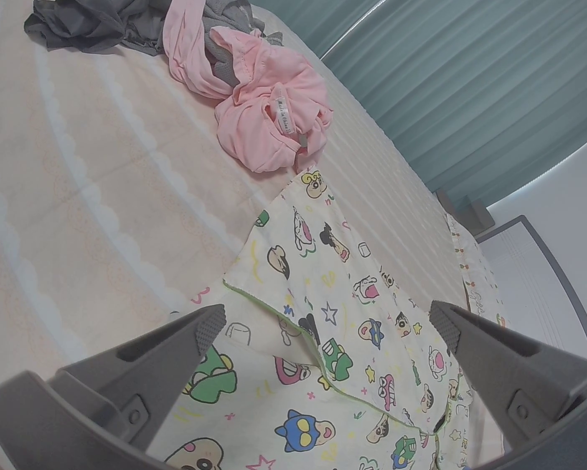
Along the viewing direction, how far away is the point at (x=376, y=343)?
Close to 27.6 cm.
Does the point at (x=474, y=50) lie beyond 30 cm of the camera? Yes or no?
yes
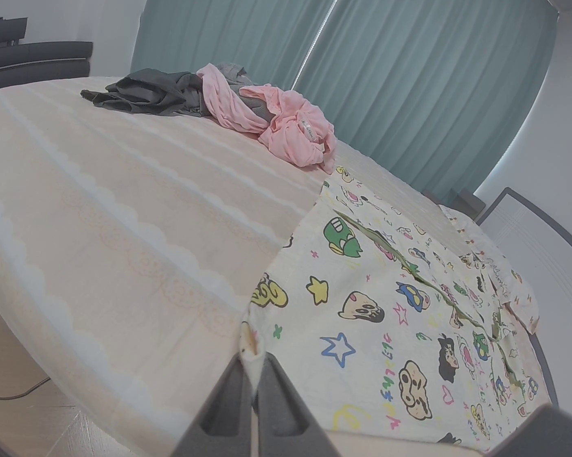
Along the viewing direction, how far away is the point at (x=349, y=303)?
Close to 15.1 cm.
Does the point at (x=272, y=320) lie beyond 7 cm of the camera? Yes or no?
yes
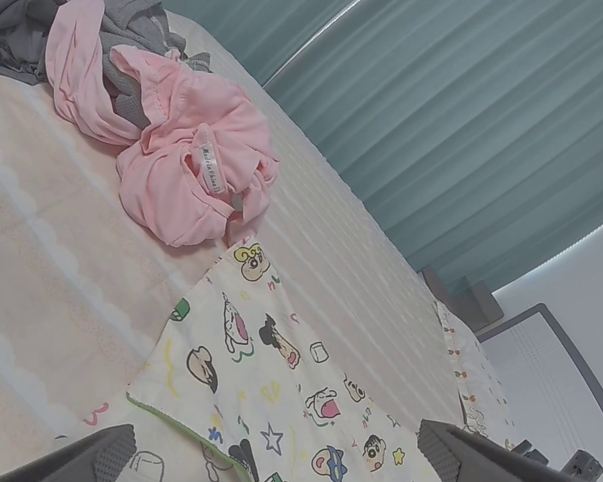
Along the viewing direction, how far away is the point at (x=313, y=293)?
Close to 43.9 cm.
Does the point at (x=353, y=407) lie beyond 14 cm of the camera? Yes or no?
yes
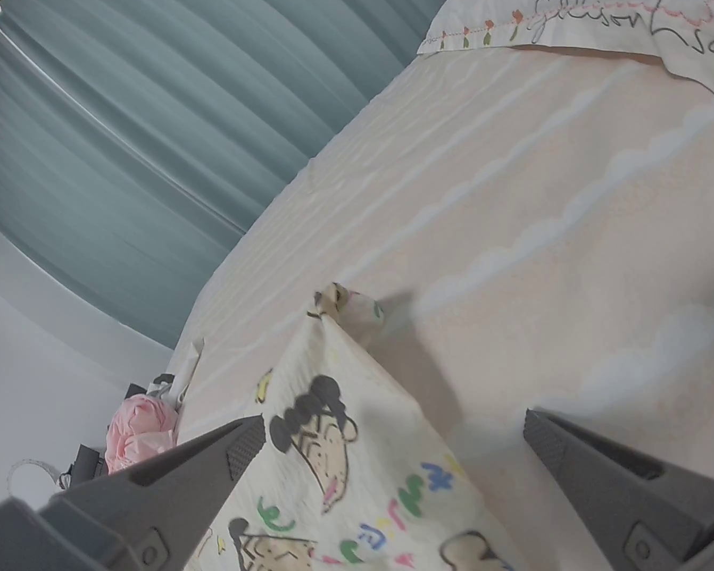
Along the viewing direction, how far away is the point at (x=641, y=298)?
Close to 6.5 cm.
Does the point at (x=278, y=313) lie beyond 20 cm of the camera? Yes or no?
yes
